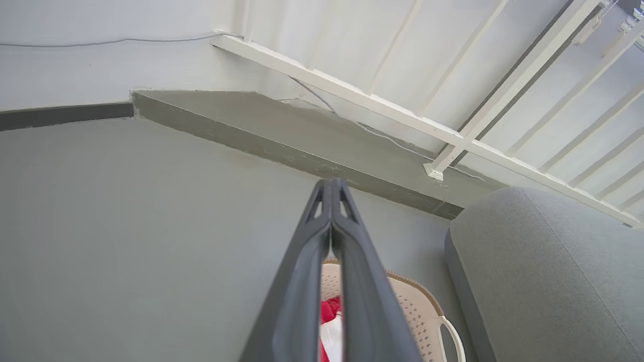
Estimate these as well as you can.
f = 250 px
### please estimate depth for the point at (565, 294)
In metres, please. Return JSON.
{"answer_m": 0.395}

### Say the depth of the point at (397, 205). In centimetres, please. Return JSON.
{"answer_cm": 85.0}

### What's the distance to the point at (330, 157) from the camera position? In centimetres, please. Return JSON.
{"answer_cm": 77.4}

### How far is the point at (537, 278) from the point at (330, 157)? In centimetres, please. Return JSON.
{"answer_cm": 56.2}

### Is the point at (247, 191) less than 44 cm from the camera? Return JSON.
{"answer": false}

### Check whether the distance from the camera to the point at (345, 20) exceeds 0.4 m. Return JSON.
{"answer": true}

